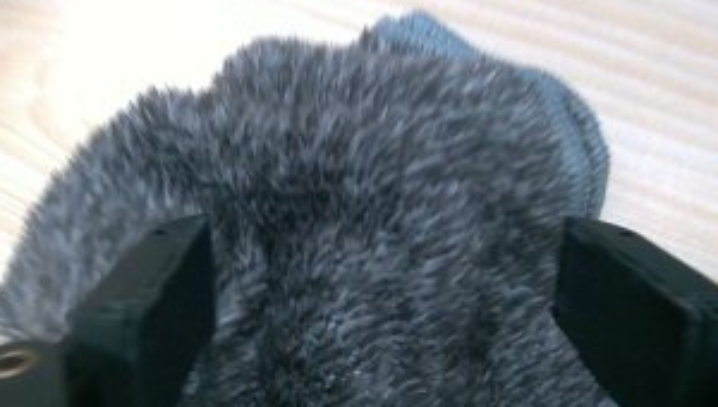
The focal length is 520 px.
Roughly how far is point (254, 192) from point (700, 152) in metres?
0.141

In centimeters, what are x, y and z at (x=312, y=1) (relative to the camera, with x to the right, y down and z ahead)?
(-1.6, -6.8, 17.5)

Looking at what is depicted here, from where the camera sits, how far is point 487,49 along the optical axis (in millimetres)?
173

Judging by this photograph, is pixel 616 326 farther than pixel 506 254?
No

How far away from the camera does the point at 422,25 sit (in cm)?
16.5

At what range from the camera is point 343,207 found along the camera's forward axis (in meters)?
0.107

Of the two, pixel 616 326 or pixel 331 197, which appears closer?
pixel 616 326

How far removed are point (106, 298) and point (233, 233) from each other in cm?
3.8

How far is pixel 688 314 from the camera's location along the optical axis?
0.065 meters

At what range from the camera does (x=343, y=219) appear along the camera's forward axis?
0.106 m

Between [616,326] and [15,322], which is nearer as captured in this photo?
[616,326]

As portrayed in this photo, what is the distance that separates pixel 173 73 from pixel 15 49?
5.2 cm

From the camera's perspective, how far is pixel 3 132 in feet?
0.496

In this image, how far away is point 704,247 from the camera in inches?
6.03

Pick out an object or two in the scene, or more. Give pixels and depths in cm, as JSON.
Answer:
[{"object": "grey fuzzy cloth", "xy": [360, 286], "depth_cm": 10.1}]

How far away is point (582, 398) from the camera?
0.350ft

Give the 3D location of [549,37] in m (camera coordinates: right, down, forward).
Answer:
(0.063, -0.055, 0.176)

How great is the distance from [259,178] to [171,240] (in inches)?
1.04
